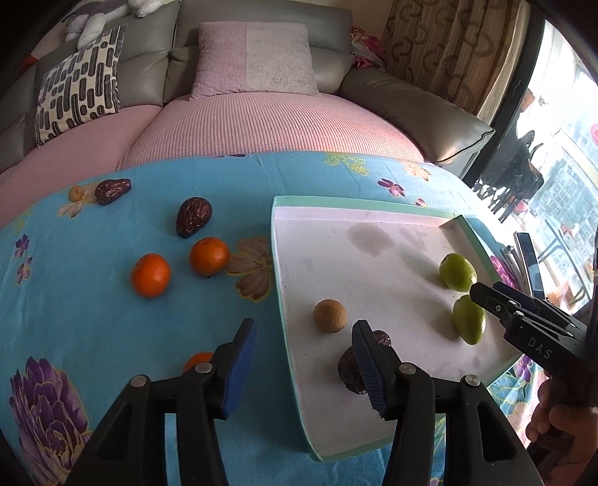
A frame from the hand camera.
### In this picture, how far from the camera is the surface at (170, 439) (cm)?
Roughly 10.6 centimetres.

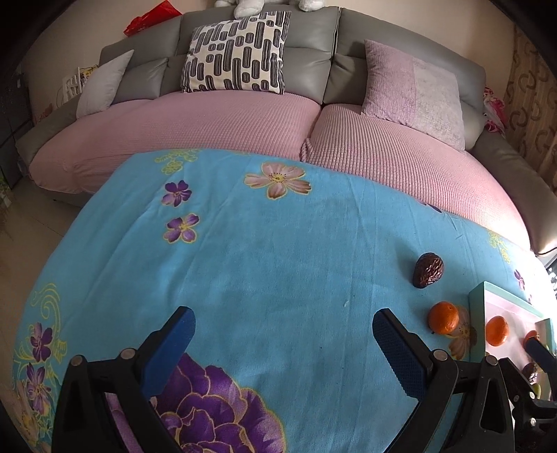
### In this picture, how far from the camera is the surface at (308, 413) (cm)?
Roughly 12.4 centimetres.

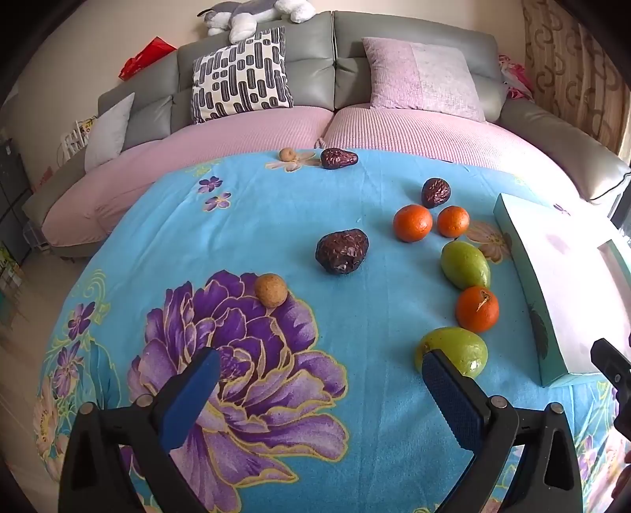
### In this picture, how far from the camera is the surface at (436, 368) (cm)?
Roughly 9.3 centimetres.

